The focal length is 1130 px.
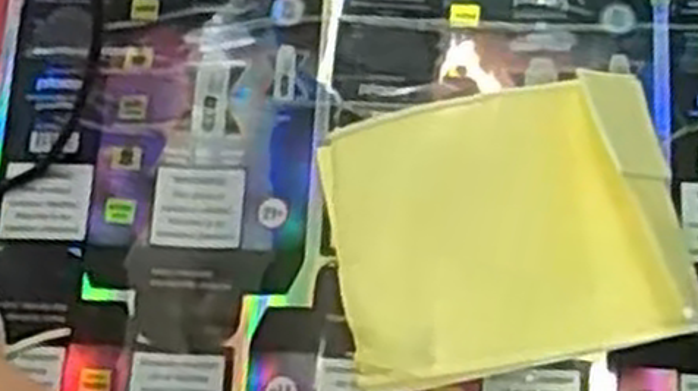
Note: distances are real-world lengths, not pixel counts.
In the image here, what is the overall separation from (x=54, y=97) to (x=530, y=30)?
0.709ft

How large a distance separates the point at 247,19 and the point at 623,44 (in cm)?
17.0

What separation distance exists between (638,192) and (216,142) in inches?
7.27

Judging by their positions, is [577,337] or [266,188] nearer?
[577,337]

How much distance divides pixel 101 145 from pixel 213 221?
63mm

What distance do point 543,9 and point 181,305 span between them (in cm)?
20.5

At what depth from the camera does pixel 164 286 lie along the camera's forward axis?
486 mm

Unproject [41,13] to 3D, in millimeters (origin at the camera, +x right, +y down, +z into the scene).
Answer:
(-141, -84, 522)

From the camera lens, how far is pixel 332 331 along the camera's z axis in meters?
0.469

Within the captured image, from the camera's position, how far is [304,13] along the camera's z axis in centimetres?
51.0

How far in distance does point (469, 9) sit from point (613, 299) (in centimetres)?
14.7

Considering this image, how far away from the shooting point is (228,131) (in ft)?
1.652

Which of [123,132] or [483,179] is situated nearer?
[483,179]

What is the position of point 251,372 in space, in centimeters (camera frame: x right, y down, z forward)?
(-4.0, 7.3, 46.9)

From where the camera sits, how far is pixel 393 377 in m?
0.450

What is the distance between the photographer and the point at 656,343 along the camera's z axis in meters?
0.448

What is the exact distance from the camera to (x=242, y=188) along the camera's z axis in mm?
494

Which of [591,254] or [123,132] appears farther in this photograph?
[123,132]

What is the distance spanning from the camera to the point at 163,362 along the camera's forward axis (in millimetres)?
478

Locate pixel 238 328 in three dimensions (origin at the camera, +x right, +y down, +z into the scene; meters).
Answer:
(-0.046, 0.056, 0.476)

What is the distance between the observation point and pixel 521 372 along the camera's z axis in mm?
456
